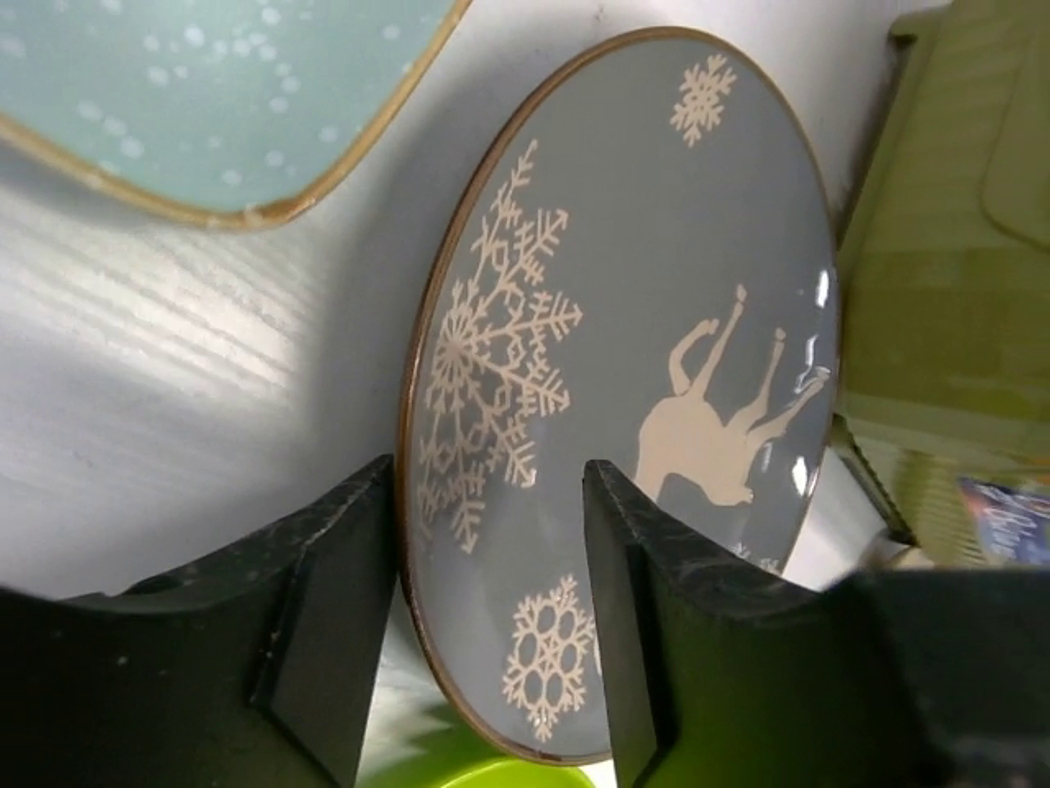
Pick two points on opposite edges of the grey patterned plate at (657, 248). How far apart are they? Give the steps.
Physical span ≈ 19.9 cm
Edge pixels: (523, 754), (712, 39)
Apparent span = sqrt((712 - 523)^2 + (754 - 39)^2) = 740 px
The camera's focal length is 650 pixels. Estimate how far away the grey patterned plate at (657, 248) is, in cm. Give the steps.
Distance from the camera = focal length * physical span / apparent span = 650 * 19.9 / 740 = 17.5 cm
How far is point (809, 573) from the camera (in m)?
0.349
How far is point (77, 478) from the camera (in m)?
0.107
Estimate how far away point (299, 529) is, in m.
0.099
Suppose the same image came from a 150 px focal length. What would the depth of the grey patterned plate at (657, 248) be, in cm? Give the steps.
Distance from the camera = focal length * physical span / apparent span = 150 * 19.9 / 740 = 4.0 cm
